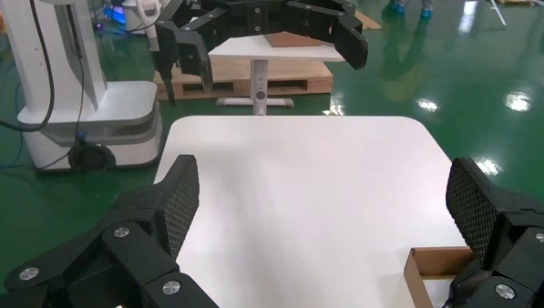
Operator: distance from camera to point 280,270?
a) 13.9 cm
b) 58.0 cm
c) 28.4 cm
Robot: b
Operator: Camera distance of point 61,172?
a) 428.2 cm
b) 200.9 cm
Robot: b
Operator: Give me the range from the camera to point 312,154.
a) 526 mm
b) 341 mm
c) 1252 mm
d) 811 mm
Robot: d
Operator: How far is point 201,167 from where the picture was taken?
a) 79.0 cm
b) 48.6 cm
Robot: a
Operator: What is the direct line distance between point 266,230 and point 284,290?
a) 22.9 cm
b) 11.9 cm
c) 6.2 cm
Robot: b
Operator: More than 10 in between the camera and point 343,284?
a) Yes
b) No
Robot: a
